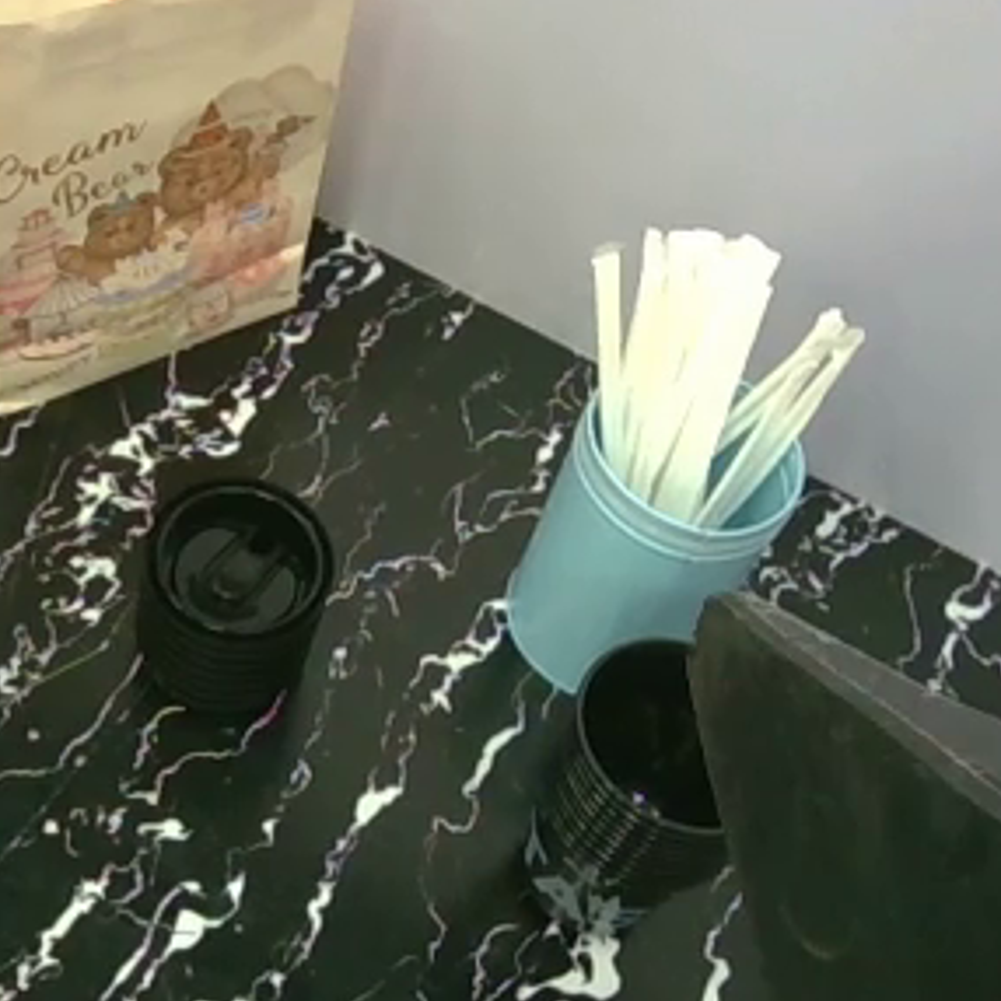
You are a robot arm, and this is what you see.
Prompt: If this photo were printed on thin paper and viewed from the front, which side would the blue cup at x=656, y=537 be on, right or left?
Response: Right.

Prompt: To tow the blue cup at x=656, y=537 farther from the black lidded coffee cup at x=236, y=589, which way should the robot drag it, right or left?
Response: Right.

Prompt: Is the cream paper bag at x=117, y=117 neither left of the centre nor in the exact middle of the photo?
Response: No.

